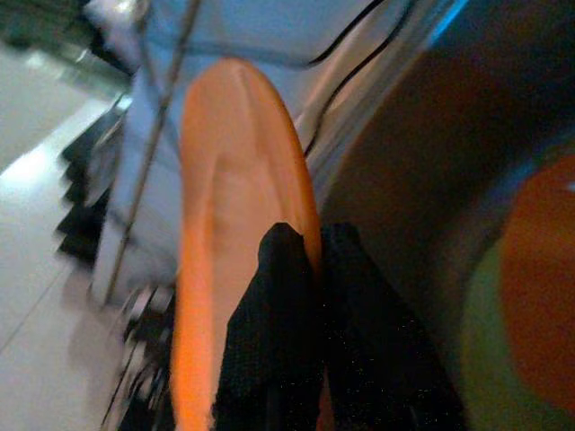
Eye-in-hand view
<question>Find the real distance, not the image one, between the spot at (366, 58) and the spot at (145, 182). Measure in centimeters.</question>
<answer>37.7 cm.</answer>
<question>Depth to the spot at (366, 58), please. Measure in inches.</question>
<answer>14.8 in.</answer>
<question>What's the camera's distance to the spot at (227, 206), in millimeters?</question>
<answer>202 mm.</answer>
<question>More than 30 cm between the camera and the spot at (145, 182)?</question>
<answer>Yes.</answer>
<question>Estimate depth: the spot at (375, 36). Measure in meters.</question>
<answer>0.359 m.</answer>
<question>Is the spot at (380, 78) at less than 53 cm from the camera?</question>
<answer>Yes.</answer>
